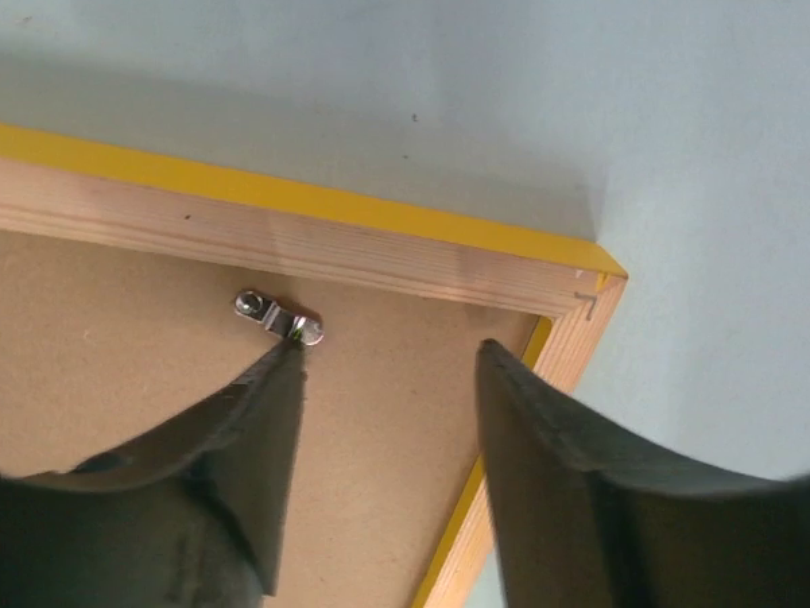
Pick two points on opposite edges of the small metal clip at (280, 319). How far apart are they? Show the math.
True size ≈ 2.3 cm
Opposite edges: (235, 298), (321, 339)
Size in pixels = √((321 − 235)² + (339 − 298)²) = 95 px
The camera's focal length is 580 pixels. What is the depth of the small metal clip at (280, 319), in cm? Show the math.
Distance from the camera = focal length × true size / size in pixels = 580 × 2.3 / 95 = 14.0 cm
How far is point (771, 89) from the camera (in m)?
0.146
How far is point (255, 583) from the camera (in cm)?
9.3
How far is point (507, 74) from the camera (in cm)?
13.5
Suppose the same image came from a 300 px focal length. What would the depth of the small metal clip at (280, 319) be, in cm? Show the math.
Distance from the camera = focal length × true size / size in pixels = 300 × 2.3 / 95 = 7.3 cm
